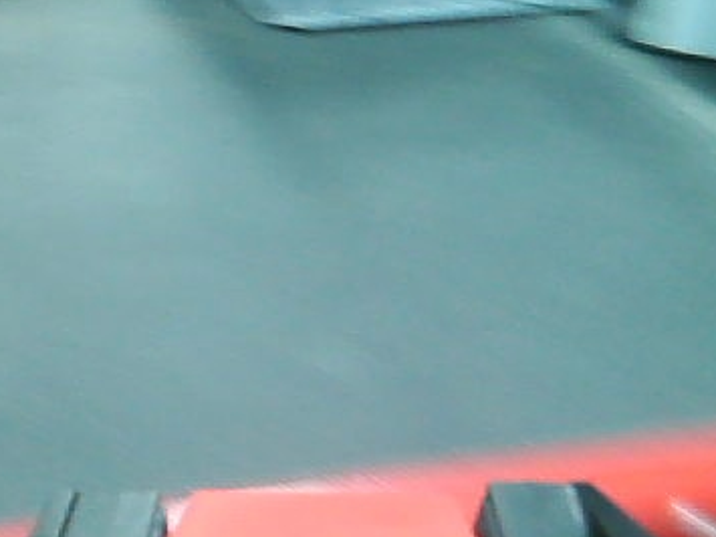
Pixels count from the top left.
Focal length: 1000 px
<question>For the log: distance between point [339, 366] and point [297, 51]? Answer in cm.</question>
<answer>51.0 cm.</answer>
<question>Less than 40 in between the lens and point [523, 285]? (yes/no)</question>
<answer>Yes.</answer>
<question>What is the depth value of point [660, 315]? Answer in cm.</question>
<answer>64.2 cm.</answer>
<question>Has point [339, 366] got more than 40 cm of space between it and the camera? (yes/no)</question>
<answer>Yes.</answer>
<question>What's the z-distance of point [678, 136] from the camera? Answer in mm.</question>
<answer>880 mm.</answer>
